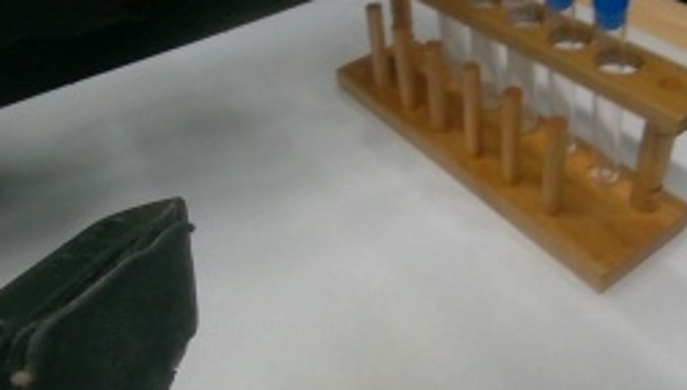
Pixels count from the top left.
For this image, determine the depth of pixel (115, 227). Roughly 0.080 meters.
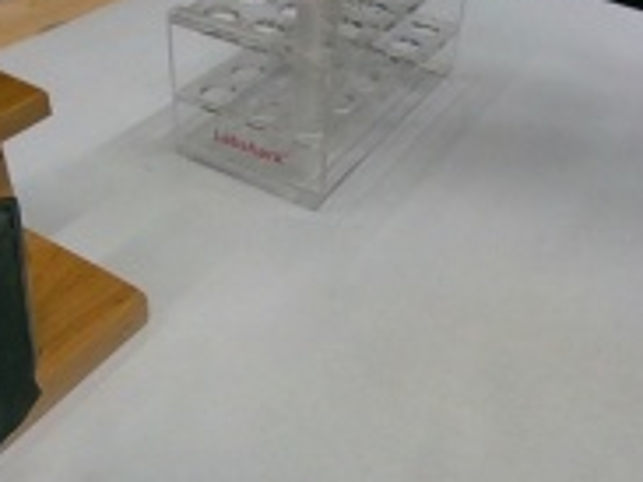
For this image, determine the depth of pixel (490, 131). Roughly 0.399 meters.
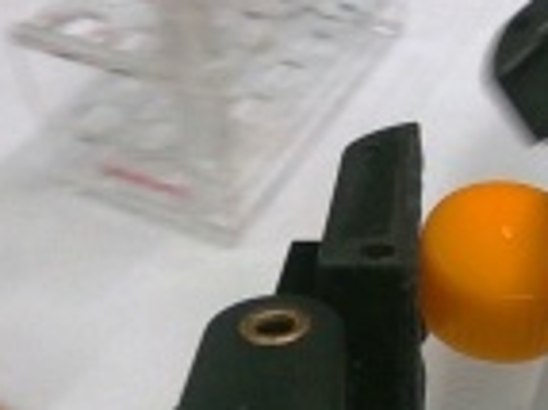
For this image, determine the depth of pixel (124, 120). Roughly 0.323 meters.
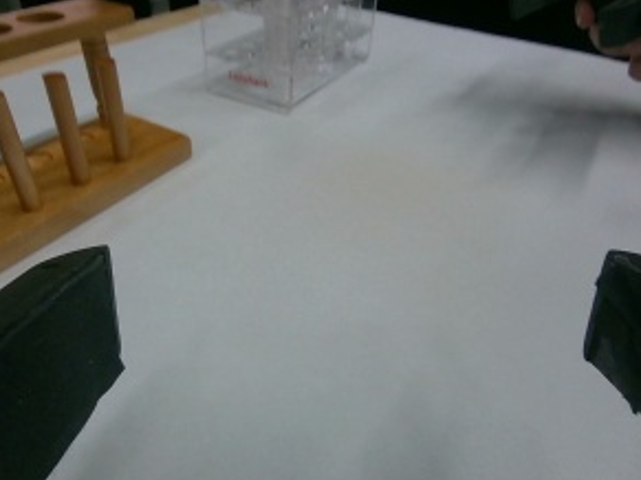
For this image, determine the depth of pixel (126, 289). Roughly 0.216 meters.
